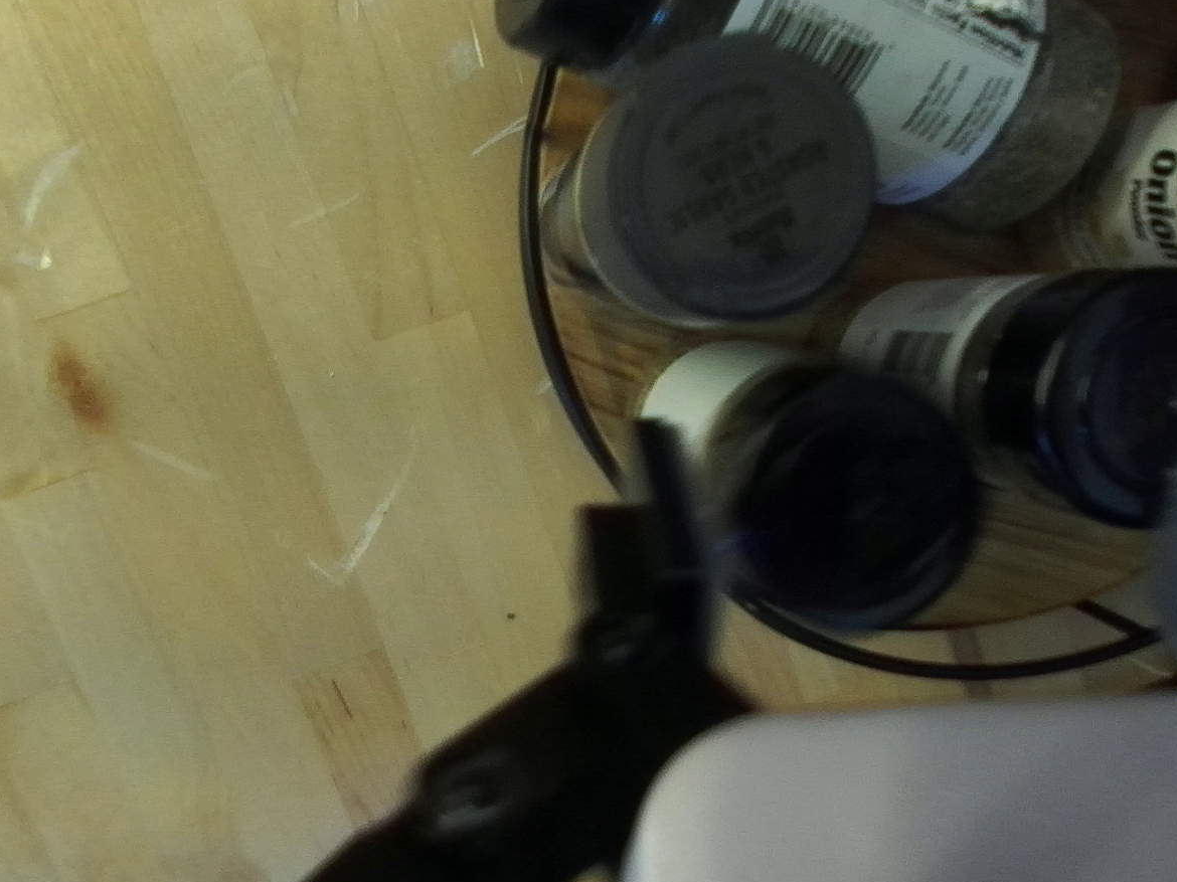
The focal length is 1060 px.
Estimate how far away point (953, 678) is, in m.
0.31
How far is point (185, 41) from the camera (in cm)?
27.9
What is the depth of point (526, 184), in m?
0.27
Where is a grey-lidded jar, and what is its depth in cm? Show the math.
Position in the image: (705, 208)
Opposite edges: (664, 320), (769, 44)
Span in pixels = sqrt((769 - 664)^2 + (320 - 44)^2) = 295 px
Actual span ≈ 5.4 cm
Distance from the camera = focal length * actual span / span in pixels = 1060 * 5.4 / 295 = 19.4 cm
